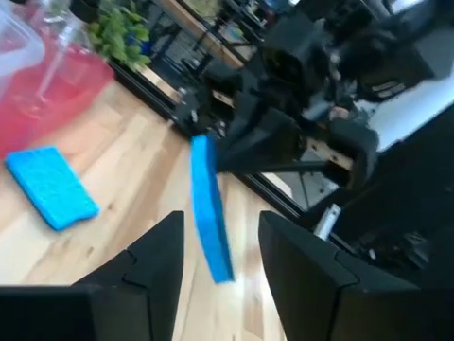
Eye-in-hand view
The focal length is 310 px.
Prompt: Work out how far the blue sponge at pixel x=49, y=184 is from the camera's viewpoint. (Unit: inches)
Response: I'd estimate 13.7 in.

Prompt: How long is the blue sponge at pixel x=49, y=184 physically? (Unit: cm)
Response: I'd guess 10.4 cm.

